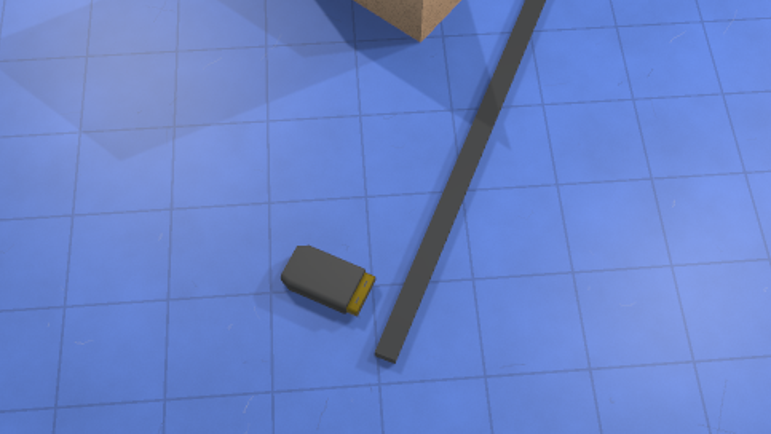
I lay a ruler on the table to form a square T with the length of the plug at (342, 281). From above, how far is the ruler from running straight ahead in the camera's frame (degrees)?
25°.
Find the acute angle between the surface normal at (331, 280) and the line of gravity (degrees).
0°.
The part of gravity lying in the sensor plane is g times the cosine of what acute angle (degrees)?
63°.
